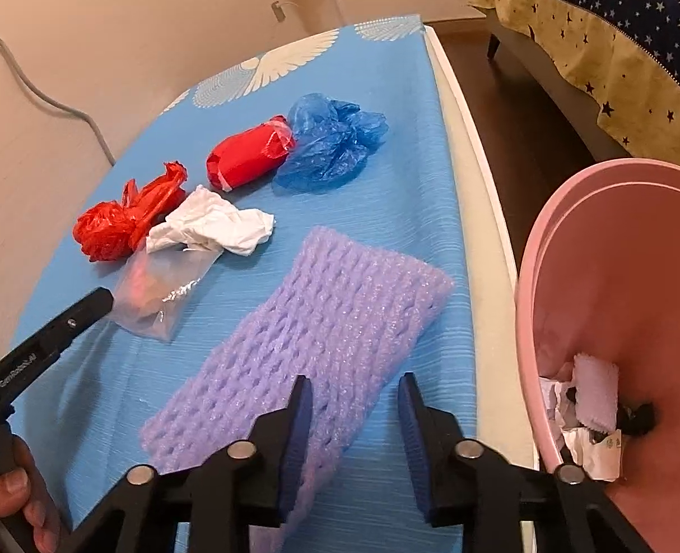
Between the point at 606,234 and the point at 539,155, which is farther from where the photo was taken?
the point at 539,155

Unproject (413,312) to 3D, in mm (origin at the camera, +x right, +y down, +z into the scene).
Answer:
(29, 14, 131)

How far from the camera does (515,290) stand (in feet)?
0.443

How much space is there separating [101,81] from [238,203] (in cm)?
43.3

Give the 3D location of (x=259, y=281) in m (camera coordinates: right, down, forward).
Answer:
(-0.044, 0.003, 0.184)

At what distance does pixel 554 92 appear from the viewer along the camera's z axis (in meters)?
0.495

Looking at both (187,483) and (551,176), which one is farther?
(551,176)

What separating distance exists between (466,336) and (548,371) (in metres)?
0.266

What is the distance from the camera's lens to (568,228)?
0.533 feet

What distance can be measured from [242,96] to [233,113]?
5.3 centimetres

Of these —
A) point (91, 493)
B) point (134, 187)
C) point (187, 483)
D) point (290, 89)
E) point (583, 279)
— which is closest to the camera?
point (187, 483)

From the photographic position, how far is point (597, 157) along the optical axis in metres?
0.389

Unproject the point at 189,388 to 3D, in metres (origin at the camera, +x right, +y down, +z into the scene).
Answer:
(-0.075, 0.054, 0.152)

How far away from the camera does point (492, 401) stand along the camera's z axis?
0.359 feet

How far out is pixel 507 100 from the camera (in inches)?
32.49

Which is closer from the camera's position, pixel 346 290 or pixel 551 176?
pixel 346 290

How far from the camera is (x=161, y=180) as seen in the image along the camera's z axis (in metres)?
0.266

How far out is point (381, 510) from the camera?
0.099 metres

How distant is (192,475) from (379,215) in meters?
0.151

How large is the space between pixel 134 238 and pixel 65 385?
0.437ft

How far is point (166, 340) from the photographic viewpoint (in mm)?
183

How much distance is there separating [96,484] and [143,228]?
188mm

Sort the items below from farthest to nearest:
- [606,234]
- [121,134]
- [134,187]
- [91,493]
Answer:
[121,134]
[134,187]
[606,234]
[91,493]
